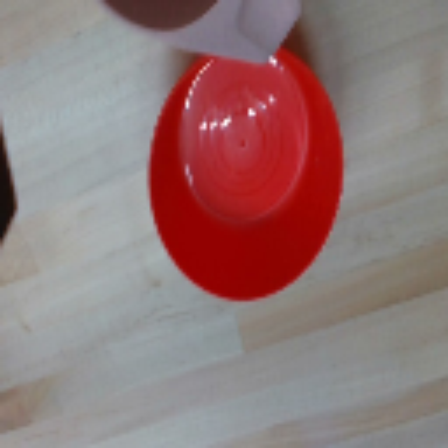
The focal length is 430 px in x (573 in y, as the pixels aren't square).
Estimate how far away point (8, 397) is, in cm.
37.0
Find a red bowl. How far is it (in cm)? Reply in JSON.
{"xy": [246, 166], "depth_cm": 29.2}
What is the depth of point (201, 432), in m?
0.385
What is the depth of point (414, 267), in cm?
32.1
